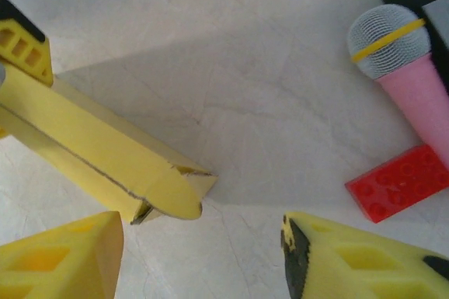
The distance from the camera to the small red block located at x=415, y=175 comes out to 22.2 cm.
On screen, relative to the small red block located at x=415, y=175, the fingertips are lower.
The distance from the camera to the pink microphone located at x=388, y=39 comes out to 21.1 cm.
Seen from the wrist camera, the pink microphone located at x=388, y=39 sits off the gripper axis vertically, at 2.6 cm up.
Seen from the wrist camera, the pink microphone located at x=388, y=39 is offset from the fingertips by 13.1 cm right.
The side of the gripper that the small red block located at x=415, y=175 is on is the right.
